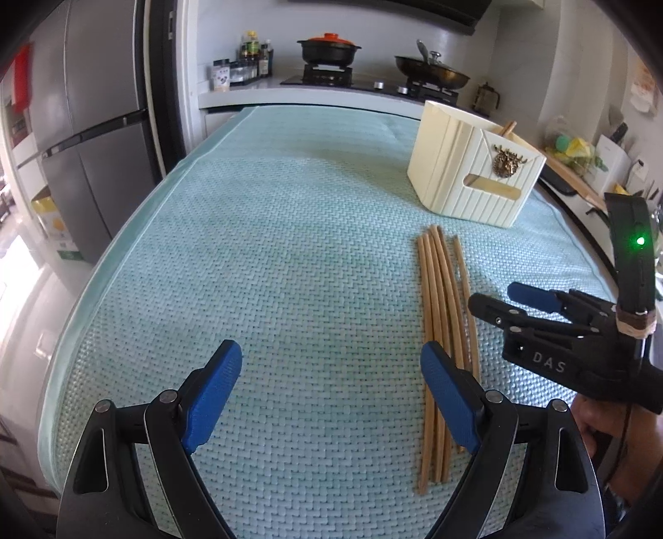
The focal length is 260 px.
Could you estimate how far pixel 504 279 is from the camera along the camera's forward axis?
235mm

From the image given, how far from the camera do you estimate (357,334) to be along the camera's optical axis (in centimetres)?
17.9

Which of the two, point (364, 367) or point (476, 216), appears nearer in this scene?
point (364, 367)

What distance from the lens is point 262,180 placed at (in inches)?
12.34

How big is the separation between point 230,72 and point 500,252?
3.003 ft

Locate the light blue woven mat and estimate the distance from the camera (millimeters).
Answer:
(269, 257), 222 millimeters

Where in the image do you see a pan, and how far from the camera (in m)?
(431, 71), 0.654 m

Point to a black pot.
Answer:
[330,50]

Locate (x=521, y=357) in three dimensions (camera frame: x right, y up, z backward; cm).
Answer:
(10.5, -4.5, -10.5)

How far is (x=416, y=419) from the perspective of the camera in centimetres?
13.8

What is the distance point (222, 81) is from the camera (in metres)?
0.592

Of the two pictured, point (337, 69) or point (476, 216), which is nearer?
point (476, 216)

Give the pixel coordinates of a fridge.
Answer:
(83, 125)

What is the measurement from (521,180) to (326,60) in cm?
85.0

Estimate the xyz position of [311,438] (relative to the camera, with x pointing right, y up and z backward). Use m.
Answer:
(-0.010, -0.095, -0.126)

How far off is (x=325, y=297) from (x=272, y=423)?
0.102 meters

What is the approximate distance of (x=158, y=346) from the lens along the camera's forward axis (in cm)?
15.1

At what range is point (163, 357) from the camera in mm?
147

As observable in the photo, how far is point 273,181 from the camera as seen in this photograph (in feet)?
1.028

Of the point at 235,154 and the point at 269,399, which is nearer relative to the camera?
the point at 269,399

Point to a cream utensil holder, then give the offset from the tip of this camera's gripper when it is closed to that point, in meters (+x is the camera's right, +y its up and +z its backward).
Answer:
(473, 166), offset (0.163, 0.157, -0.109)

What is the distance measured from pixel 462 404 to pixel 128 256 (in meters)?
0.292
